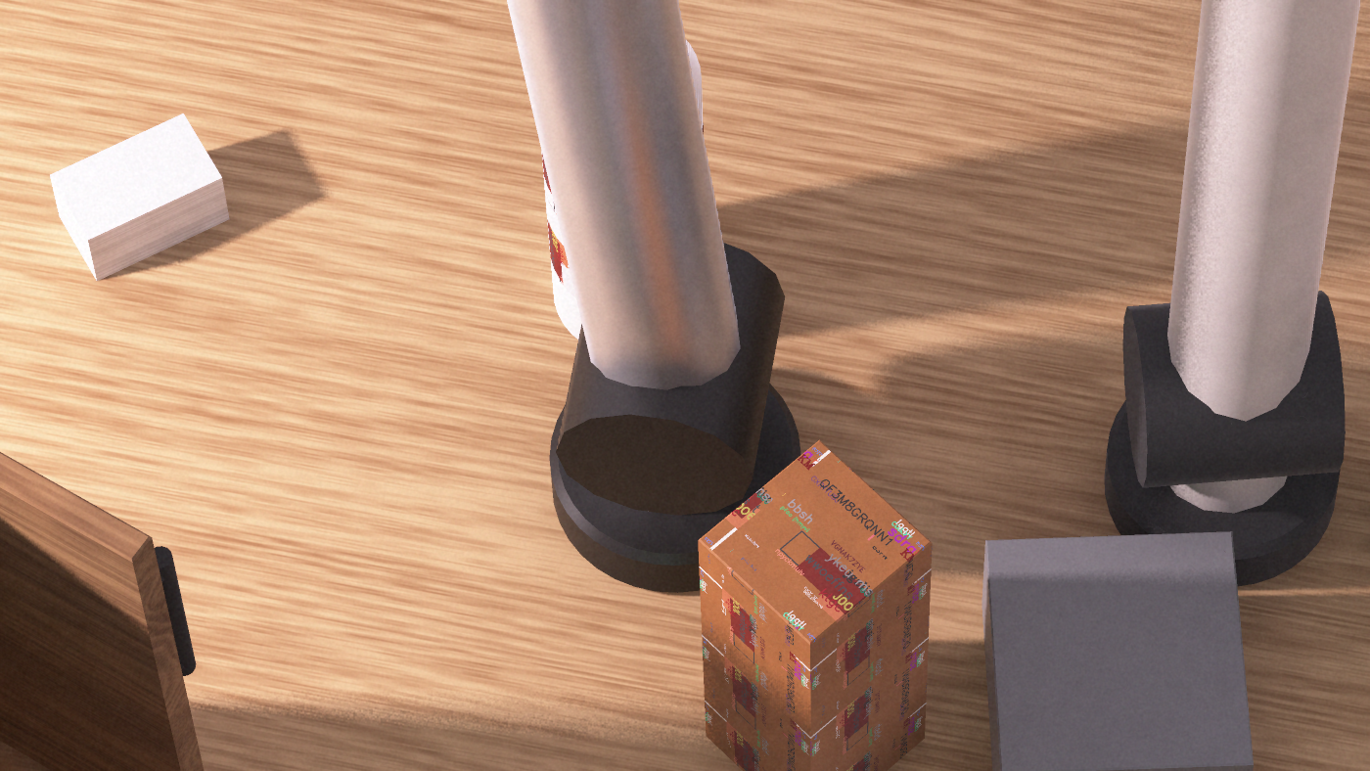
[request] For this image, is the spot at pixel (1357, 145) less than 1 m away from the camera?
A. No
B. Yes
[reply] A. No
[request] Checking: how far is the block at (140, 197) from my camera right now?
A. 2.6 m
B. 4.0 m
[reply] A. 2.6 m
[request] How far is the box at (815, 624) from me, looking through this camera?
A. 0.9 m
B. 0.6 m
C. 1.5 m
D. 2.3 m
[reply] D. 2.3 m
[request] How far apart, point to point, are the block at (140, 197) and the box at (815, 624)?
A. 2.3 m
B. 4.9 m
C. 1.0 m
D. 0.5 m
[reply] D. 0.5 m
[request] How far away from the viewer does the spot at pixel (1322, 652) sit?
A. 1.8 m
B. 2.5 m
[reply] B. 2.5 m
